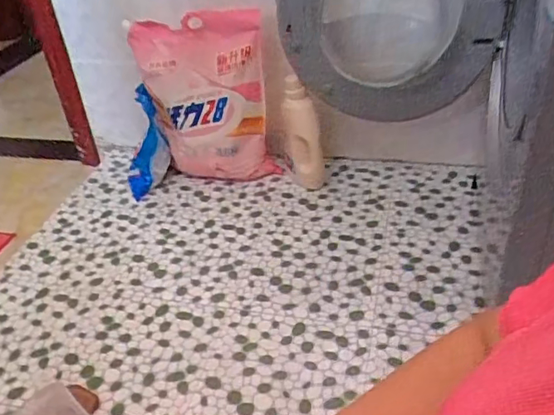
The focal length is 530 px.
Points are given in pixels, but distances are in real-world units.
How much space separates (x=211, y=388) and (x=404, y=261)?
1.762 ft

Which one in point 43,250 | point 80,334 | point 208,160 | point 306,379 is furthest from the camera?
point 208,160

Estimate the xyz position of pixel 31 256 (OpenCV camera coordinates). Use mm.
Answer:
(-625, 126, 1357)

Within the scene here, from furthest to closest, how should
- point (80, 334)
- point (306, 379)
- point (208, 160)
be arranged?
point (208, 160) > point (80, 334) > point (306, 379)

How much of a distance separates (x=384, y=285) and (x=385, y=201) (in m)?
0.340

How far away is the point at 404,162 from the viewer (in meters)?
1.550

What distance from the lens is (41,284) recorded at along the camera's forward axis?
126.7cm

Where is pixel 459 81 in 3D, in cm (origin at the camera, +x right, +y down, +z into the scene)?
(45.1, -31.1, 131.1)

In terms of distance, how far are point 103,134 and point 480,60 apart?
121.4cm

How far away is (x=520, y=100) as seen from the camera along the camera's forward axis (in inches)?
41.52

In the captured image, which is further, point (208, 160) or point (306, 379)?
point (208, 160)

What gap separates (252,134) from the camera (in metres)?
1.482

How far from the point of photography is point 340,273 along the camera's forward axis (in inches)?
47.59

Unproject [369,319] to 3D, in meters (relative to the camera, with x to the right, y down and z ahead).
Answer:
(0.189, 0.230, 1.092)

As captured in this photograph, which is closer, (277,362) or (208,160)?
(277,362)

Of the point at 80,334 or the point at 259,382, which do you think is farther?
the point at 80,334

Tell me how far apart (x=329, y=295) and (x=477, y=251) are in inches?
14.59

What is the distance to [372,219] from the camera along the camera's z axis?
4.514ft

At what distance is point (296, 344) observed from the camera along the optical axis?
1.052 m

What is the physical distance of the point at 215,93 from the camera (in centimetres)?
146.1

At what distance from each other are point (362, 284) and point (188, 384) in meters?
0.429

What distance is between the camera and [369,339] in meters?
1.047

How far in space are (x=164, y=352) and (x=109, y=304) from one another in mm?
205
